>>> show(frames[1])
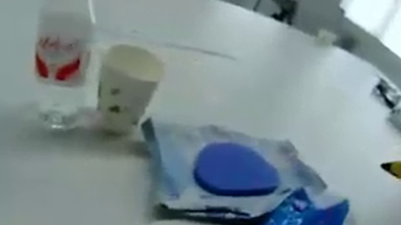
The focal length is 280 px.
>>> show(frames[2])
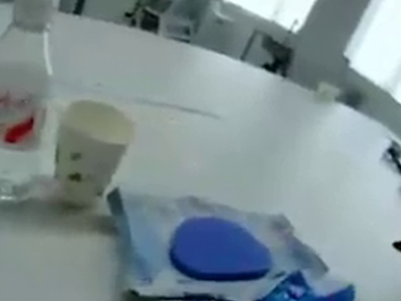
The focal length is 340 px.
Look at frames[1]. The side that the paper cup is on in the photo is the left.
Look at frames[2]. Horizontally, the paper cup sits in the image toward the left.
